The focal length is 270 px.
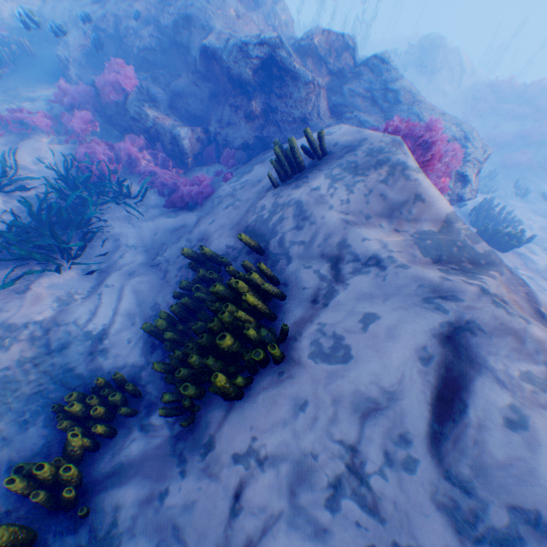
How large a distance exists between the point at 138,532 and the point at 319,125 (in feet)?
28.6

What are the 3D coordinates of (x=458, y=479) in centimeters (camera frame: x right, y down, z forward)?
(133, 148, 197)

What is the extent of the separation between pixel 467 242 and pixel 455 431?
2579 mm

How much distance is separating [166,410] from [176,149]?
7.65 m

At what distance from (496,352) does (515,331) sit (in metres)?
0.32

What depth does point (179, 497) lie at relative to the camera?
264cm

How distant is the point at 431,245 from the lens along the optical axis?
3598 millimetres

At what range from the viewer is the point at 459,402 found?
7.30 ft

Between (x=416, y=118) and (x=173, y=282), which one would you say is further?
(x=416, y=118)

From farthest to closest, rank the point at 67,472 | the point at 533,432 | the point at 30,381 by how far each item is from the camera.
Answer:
the point at 30,381
the point at 67,472
the point at 533,432

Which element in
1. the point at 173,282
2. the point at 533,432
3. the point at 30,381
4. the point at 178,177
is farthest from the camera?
the point at 178,177

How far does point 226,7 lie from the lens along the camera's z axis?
903 centimetres

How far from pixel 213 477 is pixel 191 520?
351mm

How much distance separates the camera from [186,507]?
2.56m

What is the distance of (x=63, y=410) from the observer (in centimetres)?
351

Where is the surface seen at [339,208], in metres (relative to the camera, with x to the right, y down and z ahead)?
(1.00, -0.98, 4.14)

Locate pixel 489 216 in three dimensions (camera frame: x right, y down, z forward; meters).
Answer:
(8.68, -2.29, 11.00)

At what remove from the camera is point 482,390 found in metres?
2.21

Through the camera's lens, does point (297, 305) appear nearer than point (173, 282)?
Yes

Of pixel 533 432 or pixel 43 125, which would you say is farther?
pixel 43 125

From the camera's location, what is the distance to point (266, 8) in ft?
38.2

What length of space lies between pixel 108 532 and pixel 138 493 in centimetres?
36

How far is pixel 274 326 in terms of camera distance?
368 centimetres
